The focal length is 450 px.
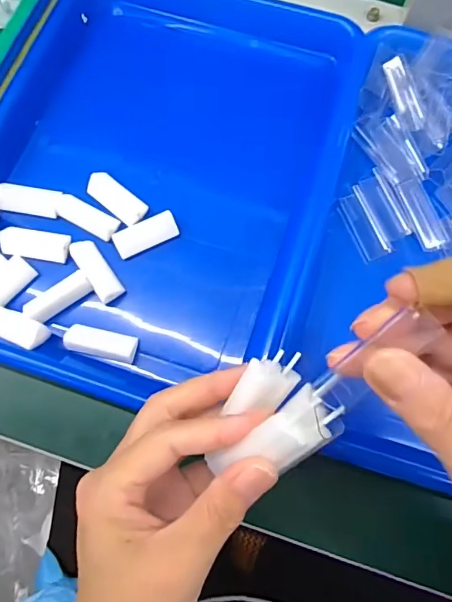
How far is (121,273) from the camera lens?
0.324 m

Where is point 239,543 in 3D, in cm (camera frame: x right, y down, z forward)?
(1.5, 26.6, 50.6)

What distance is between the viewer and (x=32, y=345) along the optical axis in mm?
291

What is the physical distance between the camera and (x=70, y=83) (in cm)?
36.8

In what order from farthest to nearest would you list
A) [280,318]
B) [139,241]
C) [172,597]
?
[139,241] → [280,318] → [172,597]

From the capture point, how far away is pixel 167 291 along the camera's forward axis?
331mm

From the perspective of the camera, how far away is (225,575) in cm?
48.9

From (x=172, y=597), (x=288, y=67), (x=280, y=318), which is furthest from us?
(x=288, y=67)

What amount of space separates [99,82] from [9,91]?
7.3cm

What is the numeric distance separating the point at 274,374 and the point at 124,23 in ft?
1.110

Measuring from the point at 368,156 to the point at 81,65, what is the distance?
24.9 cm

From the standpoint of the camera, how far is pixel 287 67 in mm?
366

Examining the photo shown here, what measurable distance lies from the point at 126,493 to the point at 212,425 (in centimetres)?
4.8

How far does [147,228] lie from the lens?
32.9 centimetres

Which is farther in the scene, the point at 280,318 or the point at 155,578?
the point at 280,318

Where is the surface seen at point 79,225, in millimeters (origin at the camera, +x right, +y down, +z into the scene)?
(-108, -56, 331)

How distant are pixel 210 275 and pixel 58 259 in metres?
0.110

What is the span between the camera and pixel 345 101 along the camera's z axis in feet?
1.106

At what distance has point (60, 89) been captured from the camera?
365 mm

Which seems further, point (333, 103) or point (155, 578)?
point (333, 103)

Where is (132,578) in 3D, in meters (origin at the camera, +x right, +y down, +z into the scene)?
(-0.040, 0.119, 0.198)

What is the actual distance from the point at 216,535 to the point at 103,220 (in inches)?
8.80

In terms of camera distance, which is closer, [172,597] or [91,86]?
[172,597]
